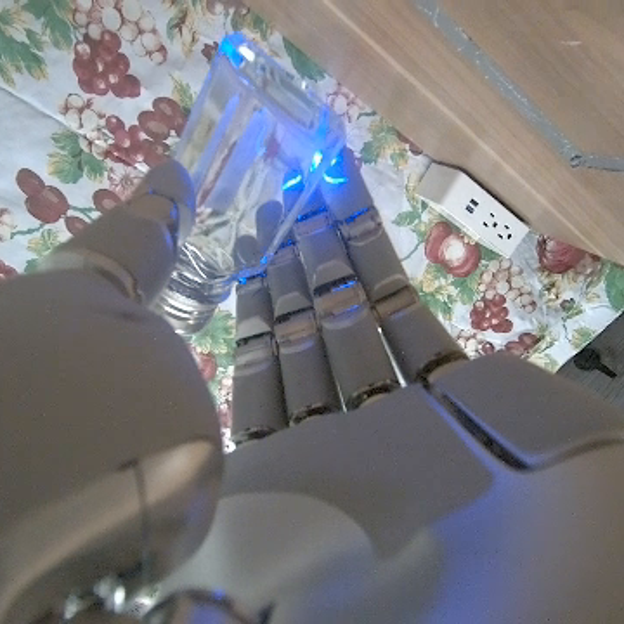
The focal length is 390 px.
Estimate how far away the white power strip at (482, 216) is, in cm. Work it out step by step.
Actual size ≈ 14.8 cm
Edge pixels: (426, 172), (518, 244)
Size in pixels = √((518 − 426)² + (244 − 172)²) = 117 px
Depth = focal length × actual size ÷ size in pixels = 390 × 14.8 ÷ 117 = 49.3 cm
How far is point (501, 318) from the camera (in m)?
0.591
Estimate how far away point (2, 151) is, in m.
0.406
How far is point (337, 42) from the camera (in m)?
0.336
